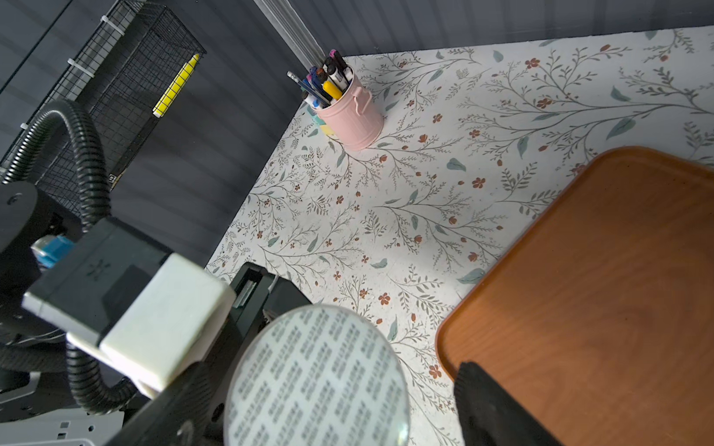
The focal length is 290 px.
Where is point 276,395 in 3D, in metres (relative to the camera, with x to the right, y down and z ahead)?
(-0.024, 0.047, 0.086)

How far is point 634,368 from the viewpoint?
0.28 meters

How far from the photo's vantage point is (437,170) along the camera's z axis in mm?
464

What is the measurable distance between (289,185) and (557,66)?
0.50 m

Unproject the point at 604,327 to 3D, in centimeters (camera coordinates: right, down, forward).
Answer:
(23.0, 9.1, 29.7)

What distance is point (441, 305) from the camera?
1.259 feet

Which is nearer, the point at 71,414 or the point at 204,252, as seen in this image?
the point at 71,414

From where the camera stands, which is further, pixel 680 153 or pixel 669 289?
pixel 680 153

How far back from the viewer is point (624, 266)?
30.7 centimetres

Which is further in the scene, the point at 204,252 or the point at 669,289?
the point at 204,252

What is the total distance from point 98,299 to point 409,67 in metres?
0.62

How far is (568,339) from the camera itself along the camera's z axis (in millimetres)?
306

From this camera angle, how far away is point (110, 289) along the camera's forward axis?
0.256ft

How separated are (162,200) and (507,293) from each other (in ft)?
2.23

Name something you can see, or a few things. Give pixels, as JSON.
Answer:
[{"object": "clear lid", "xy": [315, 390]}]

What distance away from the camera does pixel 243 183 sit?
75.8 centimetres

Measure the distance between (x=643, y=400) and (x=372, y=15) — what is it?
0.66m

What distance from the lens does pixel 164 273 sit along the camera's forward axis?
0.08 m
